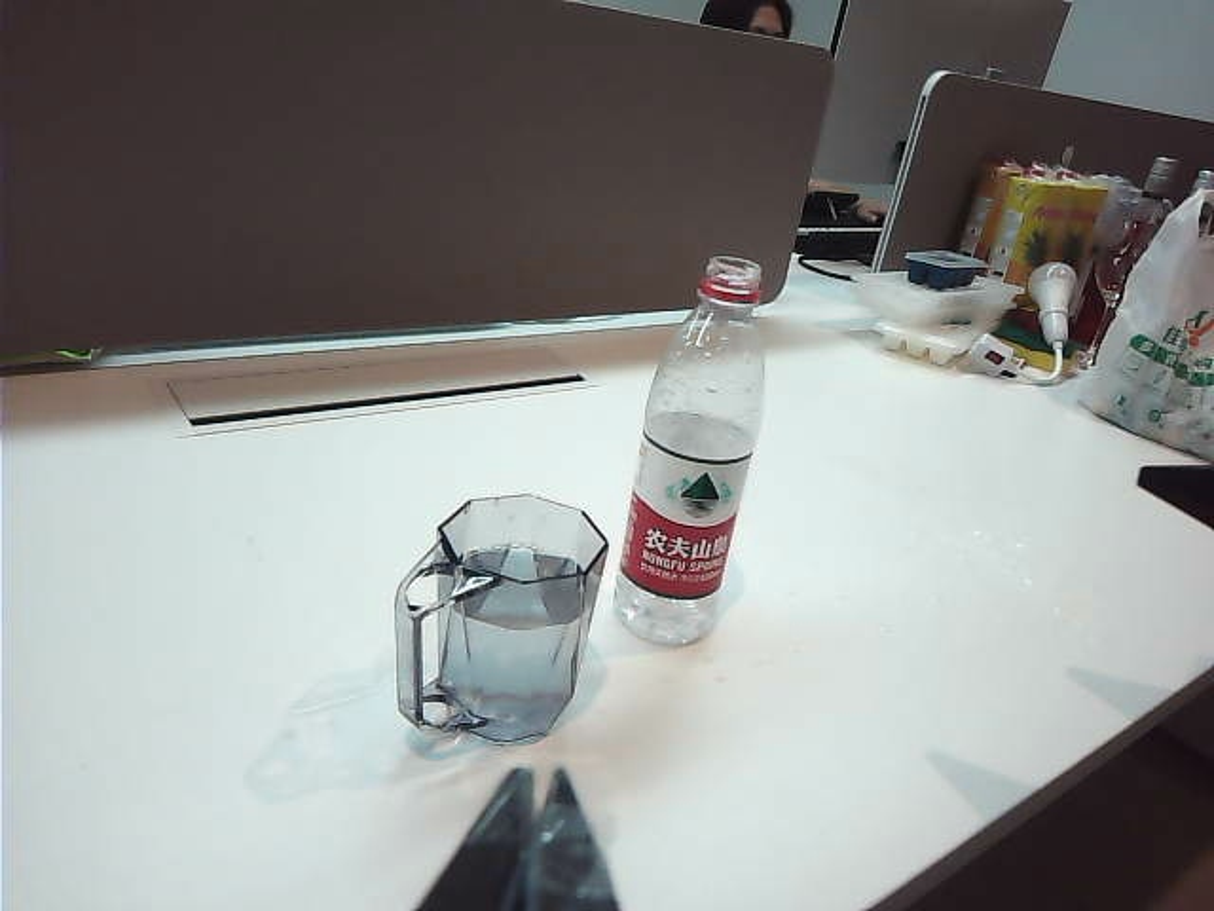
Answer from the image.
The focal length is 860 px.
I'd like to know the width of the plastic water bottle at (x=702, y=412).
6.0 centimeters.
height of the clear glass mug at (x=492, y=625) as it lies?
10.2 centimeters.
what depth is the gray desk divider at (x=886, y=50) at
155.5 centimeters.
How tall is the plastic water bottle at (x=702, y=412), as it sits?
22.4 centimeters.
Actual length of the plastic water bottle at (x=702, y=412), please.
23.0 centimeters.
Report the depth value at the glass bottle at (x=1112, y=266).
126.3 centimeters.
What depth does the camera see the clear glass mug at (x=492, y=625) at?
39.5 centimeters.
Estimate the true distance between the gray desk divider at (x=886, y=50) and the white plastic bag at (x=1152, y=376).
86.3 centimeters.
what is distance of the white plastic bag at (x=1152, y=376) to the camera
98.9 centimeters.
